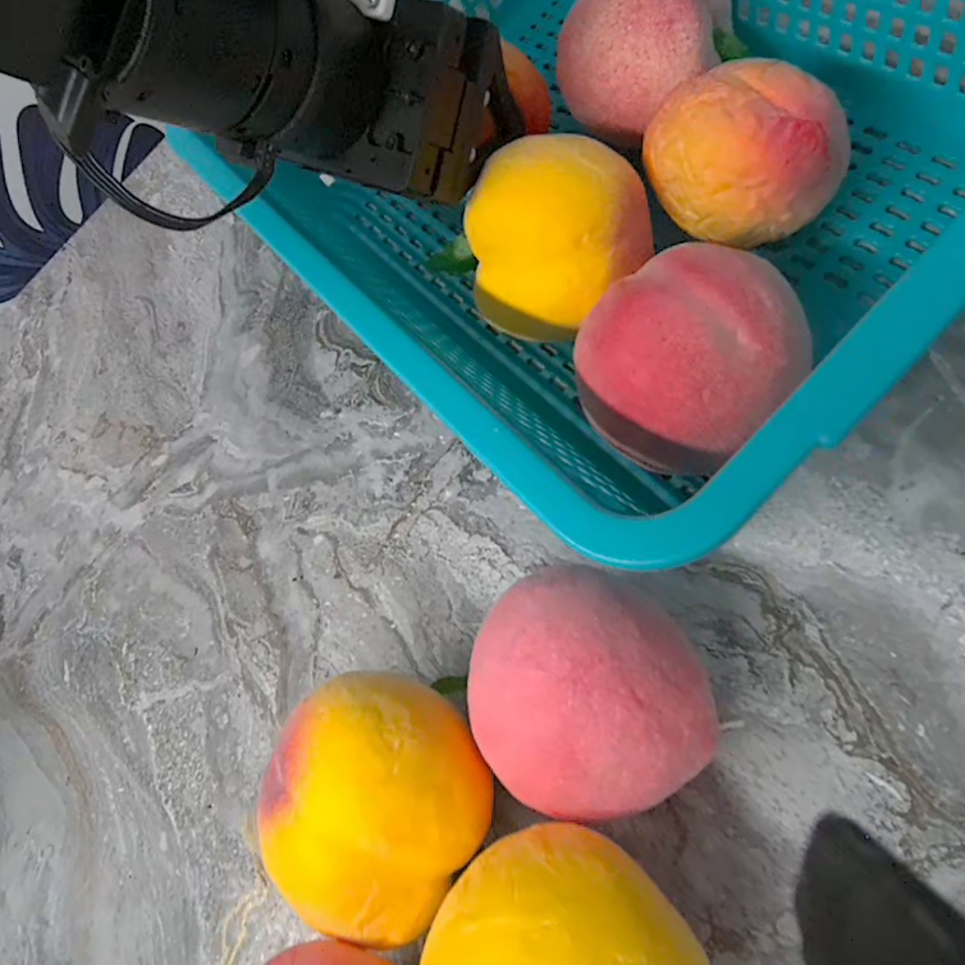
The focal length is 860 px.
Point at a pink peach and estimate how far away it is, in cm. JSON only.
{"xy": [691, 343], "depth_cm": 28.0}
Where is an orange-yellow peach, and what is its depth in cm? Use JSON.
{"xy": [750, 129], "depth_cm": 31.4}
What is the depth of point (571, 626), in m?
0.264
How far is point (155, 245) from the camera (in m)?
0.579
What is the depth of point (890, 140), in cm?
35.7
